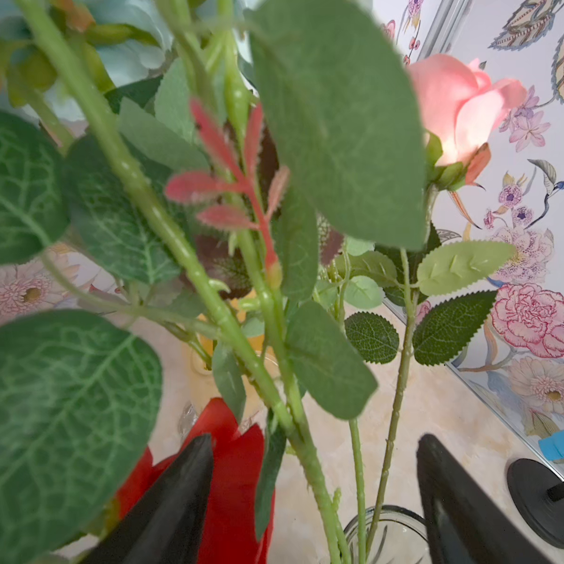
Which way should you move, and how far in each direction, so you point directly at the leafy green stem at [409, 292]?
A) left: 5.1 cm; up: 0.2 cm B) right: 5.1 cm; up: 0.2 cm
B) right: 5.1 cm; up: 0.2 cm
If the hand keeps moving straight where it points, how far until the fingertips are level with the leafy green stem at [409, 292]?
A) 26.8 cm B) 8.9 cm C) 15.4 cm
B) 8.9 cm
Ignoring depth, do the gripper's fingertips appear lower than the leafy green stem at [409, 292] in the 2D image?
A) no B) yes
B) yes
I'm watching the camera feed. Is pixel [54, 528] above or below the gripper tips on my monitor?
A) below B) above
A) below
